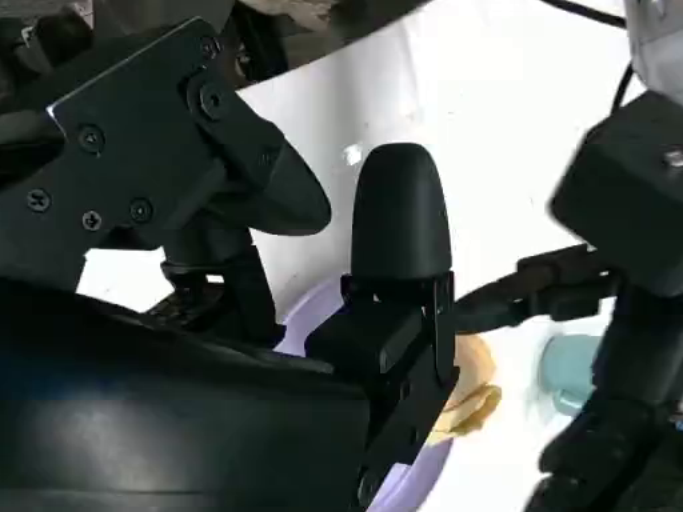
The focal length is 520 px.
**Question:** Figure out the depth difference between point [94, 280] and the closer point [652, 363]
Report lengths in meters. Roughly is fine. Digits only.
**Answer:** 0.08

**Question:** What is the depth value of point [670, 327] (meters)? Roughly is fine. Digits only.
**Answer:** 0.19

**Question:** Which sits further from the lens, point [384, 262] or point [670, 347]?
**Answer:** point [670, 347]

**Question:** Between point [270, 251] and point [667, 380], which is at greater depth?
**Answer:** point [270, 251]

**Question:** What distance separates point [670, 327] from point [384, 262] (meters)? Roughly is fine. Digits only.
**Answer:** 0.14

